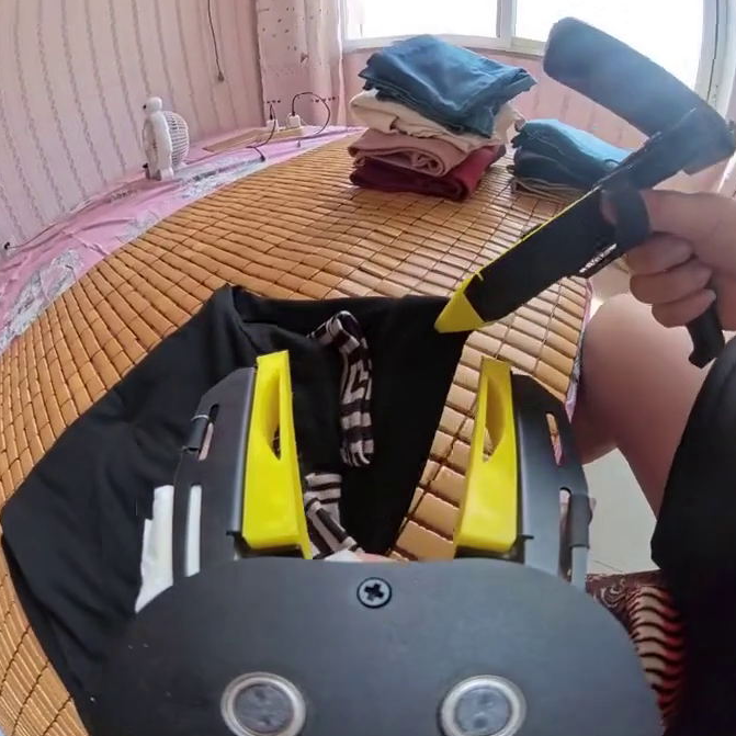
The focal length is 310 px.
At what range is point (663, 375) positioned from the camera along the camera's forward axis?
0.197 m

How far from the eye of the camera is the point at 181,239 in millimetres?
518

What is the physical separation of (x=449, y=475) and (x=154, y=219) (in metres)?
0.862

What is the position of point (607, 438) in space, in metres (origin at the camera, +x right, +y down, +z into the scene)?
(0.291, 0.091, 0.304)

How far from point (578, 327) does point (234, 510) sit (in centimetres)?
38.6

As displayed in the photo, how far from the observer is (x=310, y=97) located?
1.290 meters

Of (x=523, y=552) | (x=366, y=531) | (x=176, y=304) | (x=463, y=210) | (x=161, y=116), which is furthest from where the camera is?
(x=161, y=116)

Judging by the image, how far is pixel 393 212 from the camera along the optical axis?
502mm

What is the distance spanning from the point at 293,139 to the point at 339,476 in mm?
1253

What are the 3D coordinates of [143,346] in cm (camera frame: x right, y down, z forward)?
(-29.8, -2.5, 34.7)

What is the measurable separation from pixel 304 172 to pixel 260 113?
1.629 m

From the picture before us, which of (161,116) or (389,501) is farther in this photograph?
(161,116)

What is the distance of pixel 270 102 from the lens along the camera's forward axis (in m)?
1.511

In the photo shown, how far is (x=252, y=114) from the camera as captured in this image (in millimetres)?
1563

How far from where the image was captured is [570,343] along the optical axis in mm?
301

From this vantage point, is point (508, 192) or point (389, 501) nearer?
point (389, 501)

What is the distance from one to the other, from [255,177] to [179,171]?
500mm

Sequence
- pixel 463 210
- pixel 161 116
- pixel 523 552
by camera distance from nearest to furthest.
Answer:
pixel 523 552 < pixel 463 210 < pixel 161 116

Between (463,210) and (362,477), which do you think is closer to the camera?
(362,477)

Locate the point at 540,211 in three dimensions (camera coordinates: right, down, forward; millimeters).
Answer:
(332, -302, 491)

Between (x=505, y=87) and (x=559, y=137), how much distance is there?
16.7cm

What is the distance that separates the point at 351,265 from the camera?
15.84 inches

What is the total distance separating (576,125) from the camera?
89.0 centimetres
